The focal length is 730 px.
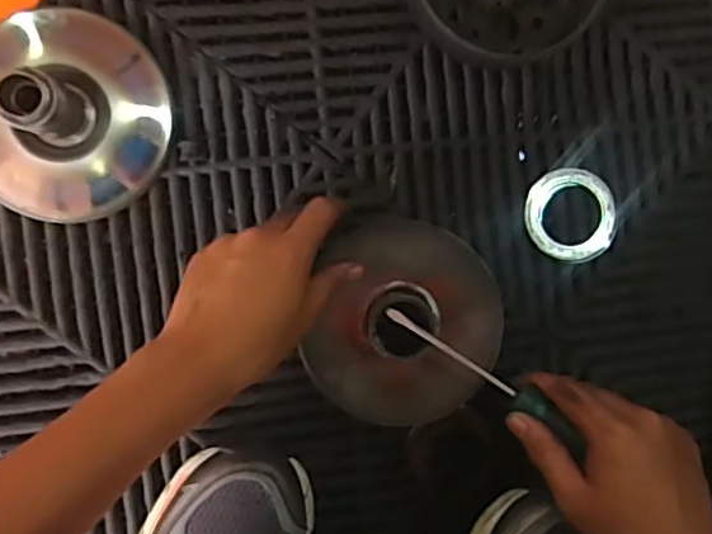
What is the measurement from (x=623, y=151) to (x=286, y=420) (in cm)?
29.8

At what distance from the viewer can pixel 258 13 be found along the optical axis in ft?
1.59

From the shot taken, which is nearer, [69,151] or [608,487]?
[608,487]

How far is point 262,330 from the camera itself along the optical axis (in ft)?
1.31

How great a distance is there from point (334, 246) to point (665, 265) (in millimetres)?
238

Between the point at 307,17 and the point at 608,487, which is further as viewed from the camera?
the point at 307,17

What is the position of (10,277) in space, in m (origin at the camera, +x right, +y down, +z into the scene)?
(-0.223, 0.007, 0.481)

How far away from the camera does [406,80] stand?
49.1cm

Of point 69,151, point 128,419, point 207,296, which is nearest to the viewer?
point 128,419

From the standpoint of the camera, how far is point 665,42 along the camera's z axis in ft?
1.64

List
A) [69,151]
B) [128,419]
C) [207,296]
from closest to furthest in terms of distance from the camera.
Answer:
[128,419] < [207,296] < [69,151]

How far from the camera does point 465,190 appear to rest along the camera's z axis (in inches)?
19.79

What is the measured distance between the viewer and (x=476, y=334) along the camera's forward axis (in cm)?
47.9

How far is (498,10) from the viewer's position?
48.7 centimetres

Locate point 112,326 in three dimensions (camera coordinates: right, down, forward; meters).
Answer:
(-0.161, 0.040, 0.489)

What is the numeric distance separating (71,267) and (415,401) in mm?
245

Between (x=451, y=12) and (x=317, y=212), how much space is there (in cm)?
17.0

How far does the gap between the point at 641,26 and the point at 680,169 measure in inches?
4.13

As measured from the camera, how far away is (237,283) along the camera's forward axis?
409 mm

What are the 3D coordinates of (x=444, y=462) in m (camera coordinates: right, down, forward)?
(0.062, 0.134, 0.497)

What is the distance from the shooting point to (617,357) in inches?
20.01

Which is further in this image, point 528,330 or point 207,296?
point 528,330

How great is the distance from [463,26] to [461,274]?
0.17 meters
